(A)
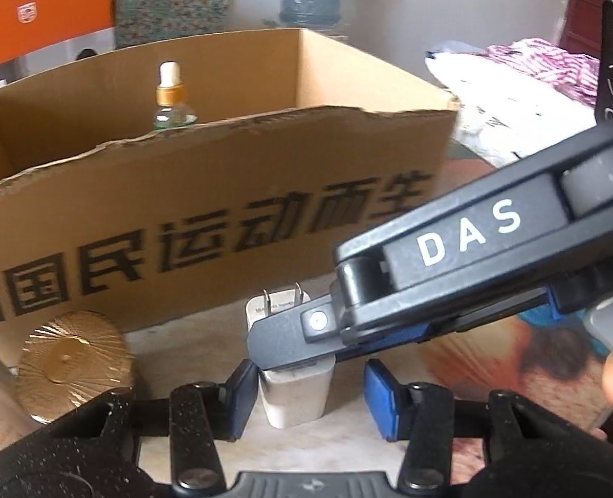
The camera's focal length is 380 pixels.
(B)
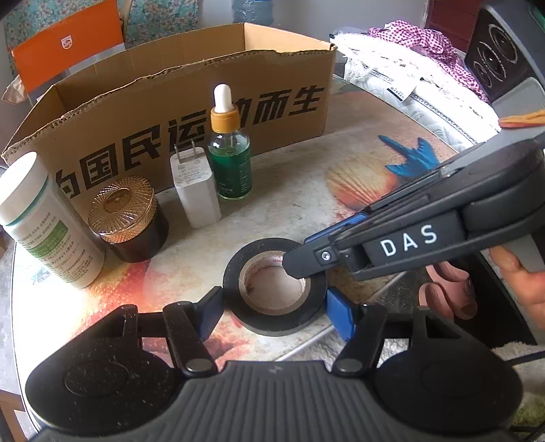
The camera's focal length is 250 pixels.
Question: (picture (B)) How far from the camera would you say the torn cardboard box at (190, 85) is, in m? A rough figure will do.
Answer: 0.16

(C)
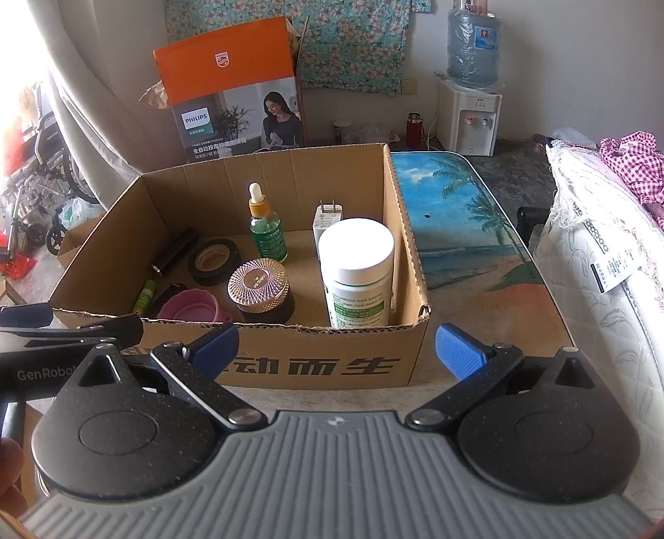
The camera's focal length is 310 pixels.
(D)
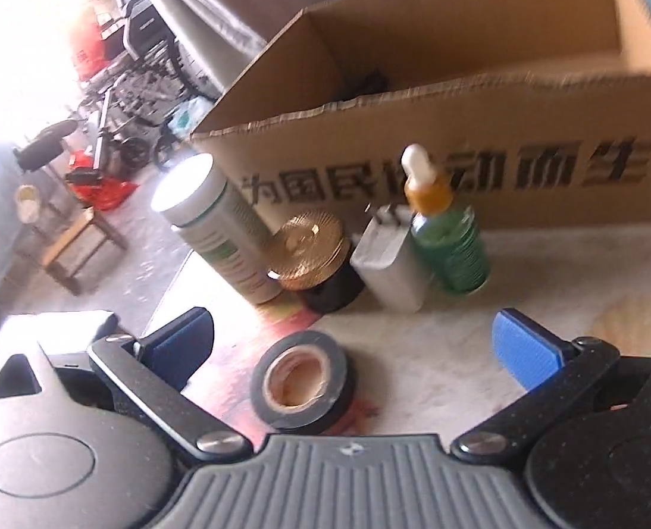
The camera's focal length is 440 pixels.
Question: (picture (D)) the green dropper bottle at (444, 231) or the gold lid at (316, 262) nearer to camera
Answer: green dropper bottle

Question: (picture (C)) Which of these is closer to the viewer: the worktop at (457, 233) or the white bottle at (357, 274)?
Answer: white bottle

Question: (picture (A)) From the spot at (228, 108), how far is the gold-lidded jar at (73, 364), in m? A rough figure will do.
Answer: 0.29

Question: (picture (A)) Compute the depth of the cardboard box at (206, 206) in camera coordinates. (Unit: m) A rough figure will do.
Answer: 0.17

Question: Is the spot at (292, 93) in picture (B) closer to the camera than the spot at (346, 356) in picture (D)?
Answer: Yes.

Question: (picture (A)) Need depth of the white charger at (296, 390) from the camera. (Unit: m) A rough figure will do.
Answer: 0.13

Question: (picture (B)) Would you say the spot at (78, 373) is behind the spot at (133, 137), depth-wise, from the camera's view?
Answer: No.

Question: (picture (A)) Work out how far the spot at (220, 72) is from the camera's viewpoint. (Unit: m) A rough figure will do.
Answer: 0.33

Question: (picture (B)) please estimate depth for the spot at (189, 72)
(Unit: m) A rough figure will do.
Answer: 0.15

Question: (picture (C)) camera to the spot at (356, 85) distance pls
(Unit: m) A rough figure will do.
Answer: 1.48

